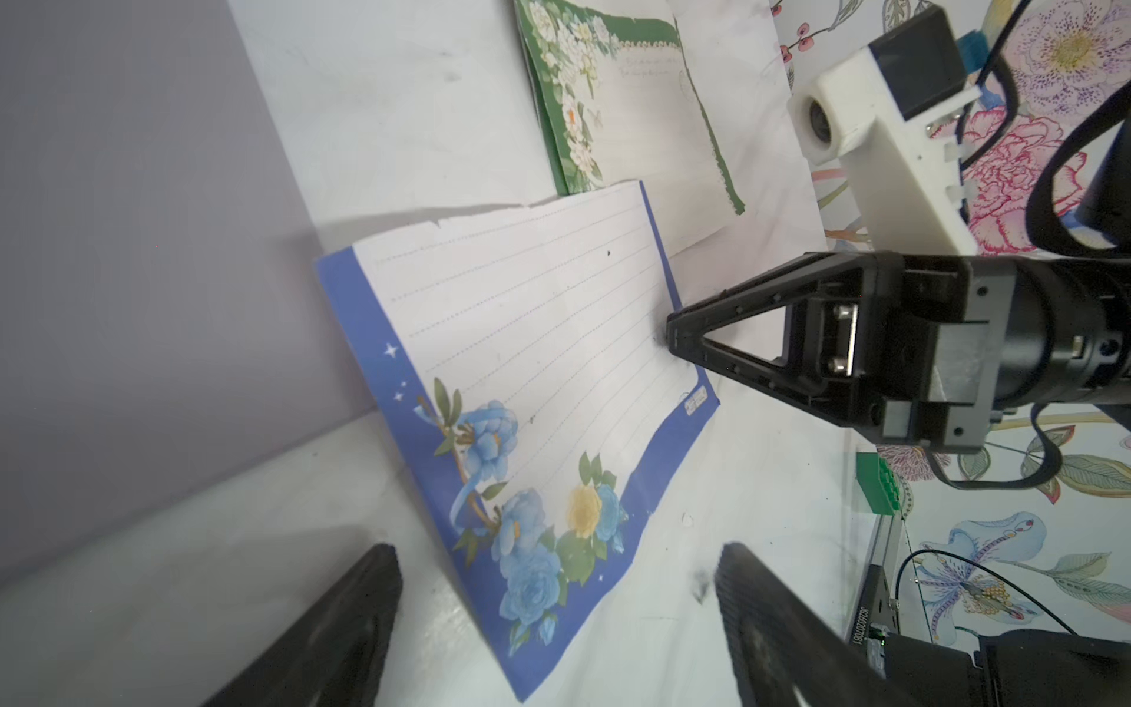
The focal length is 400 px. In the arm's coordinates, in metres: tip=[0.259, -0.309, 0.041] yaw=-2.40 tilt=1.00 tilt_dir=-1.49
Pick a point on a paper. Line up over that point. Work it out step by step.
Paper: at (500, 313)
Spot straight below the gripper: (496, 550)
Gap right in the image ≈ -0.004 m
Gap up in the image ≈ 0.066 m
Image right, in the arm's axes = (cos(yaw), sin(yaw)) = (cos(-2.40), sin(-2.40)) = (-0.737, -0.675)
Image up, in the arm's axes = (-sin(yaw), cos(yaw)) = (0.675, -0.737)
Move = gap right × image right + gap up × image up = -0.004 × (-0.737, -0.675) + 0.066 × (0.675, -0.737) = (0.047, -0.046) m
New position = tip + move = (0.259, -0.309) + (0.047, -0.046) = (0.306, -0.355) m
Length of the move = √(0.047² + (-0.046)²) = 0.066 m
Already lined up (within 0.02 m)? 0.066 ≥ 0.02, so no
